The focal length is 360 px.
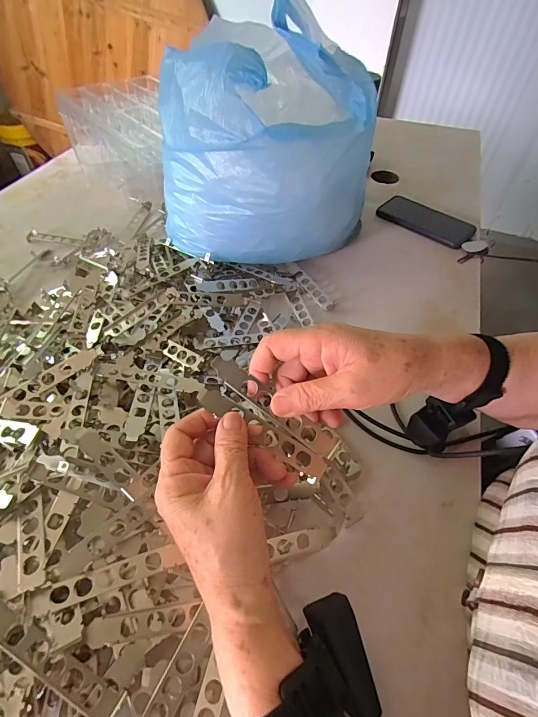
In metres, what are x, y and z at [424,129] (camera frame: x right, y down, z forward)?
(0.378, -0.554, 0.875)

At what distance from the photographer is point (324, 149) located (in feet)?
1.328

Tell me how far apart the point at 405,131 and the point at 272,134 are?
66.1 centimetres

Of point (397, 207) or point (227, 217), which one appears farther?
point (397, 207)

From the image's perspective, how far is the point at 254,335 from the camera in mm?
465

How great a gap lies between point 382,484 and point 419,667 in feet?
0.464

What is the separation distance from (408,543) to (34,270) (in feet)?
2.041

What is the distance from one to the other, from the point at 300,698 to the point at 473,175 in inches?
35.34

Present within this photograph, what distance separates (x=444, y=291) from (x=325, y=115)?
0.296 m

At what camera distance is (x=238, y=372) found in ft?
0.959

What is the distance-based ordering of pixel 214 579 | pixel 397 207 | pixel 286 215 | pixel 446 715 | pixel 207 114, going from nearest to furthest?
pixel 214 579 < pixel 446 715 < pixel 207 114 < pixel 286 215 < pixel 397 207

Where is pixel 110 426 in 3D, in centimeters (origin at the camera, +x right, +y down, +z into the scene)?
(-15.3, 6.6, 34.9)

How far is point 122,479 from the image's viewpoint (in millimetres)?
314

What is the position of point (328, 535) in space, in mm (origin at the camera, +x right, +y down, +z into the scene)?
(55, 164, 334)

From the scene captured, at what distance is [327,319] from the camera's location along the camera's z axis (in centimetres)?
51.4

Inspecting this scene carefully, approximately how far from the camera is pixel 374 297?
532mm

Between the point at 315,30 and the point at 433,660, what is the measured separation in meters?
0.682

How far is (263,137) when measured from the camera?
379 mm

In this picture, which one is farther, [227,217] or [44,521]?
[227,217]

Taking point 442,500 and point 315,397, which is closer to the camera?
point 315,397

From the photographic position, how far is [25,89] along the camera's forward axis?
169.4cm

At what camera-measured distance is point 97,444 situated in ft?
1.036

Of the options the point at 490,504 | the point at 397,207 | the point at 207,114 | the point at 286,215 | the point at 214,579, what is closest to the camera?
the point at 214,579
